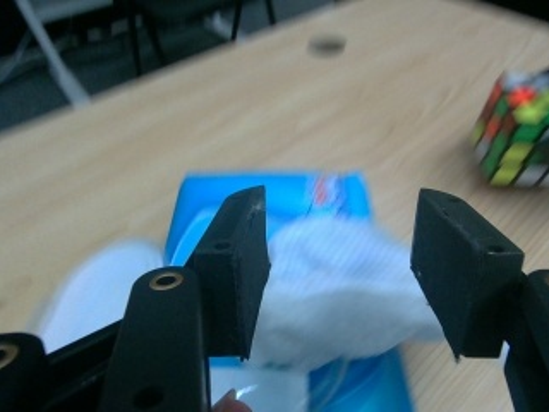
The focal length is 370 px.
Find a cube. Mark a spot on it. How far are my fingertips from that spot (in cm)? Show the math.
Where the fingertips would meet: pixel (341, 227), depth ≈ 11.2 cm
Cube: pixel (537, 103), depth ≈ 24.7 cm
Forward = object depth - fingertip depth = 24.7 - 11.2 = 13.5 cm
Right of the fingertips ≈ 14.5 cm
Down from the fingertips ≈ -7.5 cm
Straight-line distance = √(forward² + right² + down²) = √(13.5² + 14.5² + (-7.5)²) = 21.2 cm
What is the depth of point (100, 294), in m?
0.179
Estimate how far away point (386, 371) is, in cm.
16.2
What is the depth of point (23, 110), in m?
1.401
